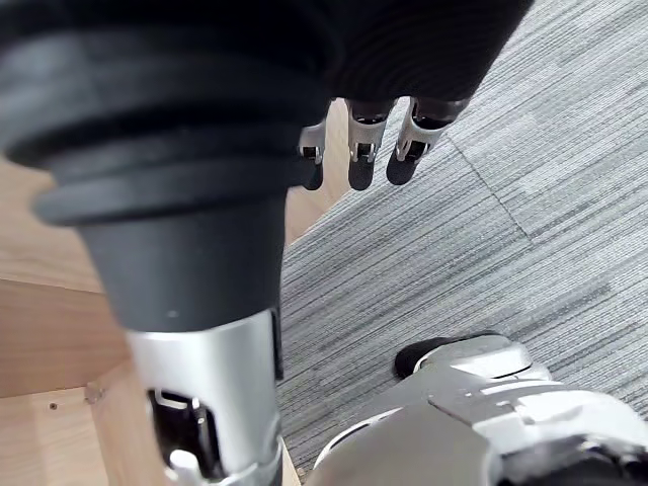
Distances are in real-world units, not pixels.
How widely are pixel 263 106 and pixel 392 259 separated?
614 millimetres

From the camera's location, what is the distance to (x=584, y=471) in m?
0.07

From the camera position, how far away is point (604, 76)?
23.28 inches

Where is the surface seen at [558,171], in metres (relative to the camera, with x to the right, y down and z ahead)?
(0.462, -0.160, 0.576)

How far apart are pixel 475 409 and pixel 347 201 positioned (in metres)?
0.63

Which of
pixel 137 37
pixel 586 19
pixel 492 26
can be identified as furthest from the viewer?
pixel 586 19

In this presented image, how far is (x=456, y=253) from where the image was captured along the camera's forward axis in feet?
1.96

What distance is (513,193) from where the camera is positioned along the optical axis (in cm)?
59.2

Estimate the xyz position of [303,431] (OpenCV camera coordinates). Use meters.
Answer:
(-0.024, 0.351, 0.611)

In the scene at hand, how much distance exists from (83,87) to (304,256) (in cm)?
66.5

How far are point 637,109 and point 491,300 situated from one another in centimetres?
45.9

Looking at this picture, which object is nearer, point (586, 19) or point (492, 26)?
point (492, 26)

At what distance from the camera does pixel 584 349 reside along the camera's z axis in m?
0.50

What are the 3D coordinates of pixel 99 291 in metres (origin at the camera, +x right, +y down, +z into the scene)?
(-0.299, 0.049, 0.425)

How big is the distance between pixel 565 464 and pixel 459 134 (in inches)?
27.77

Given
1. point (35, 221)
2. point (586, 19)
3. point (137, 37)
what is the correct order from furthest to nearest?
point (586, 19)
point (35, 221)
point (137, 37)

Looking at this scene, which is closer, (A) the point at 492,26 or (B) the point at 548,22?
(A) the point at 492,26

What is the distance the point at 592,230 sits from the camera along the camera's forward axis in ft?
1.76

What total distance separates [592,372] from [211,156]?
2.215 ft

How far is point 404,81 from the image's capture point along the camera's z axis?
0.250ft

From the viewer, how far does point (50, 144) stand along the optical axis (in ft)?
0.13

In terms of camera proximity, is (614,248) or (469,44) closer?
(469,44)

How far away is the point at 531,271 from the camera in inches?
21.65
